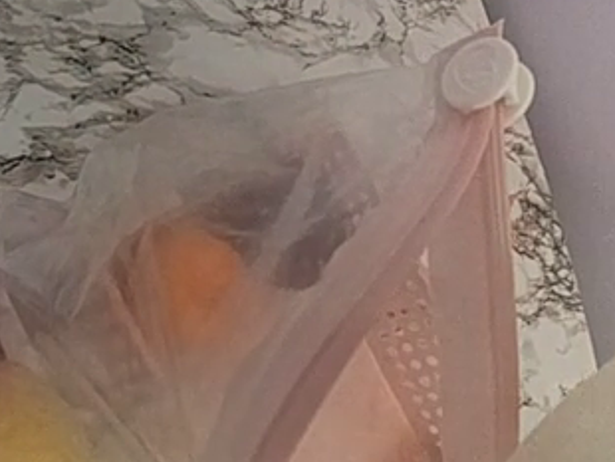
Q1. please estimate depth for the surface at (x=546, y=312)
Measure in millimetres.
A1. 698 millimetres.

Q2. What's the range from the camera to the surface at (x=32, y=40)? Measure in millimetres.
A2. 416 millimetres.

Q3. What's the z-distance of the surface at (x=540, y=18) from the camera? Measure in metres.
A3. 0.793 metres.

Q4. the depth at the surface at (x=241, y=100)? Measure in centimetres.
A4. 49.8 centimetres.

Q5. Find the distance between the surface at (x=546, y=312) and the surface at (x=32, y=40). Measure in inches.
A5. 22.5 inches.

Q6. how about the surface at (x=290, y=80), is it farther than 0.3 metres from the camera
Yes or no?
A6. Yes.

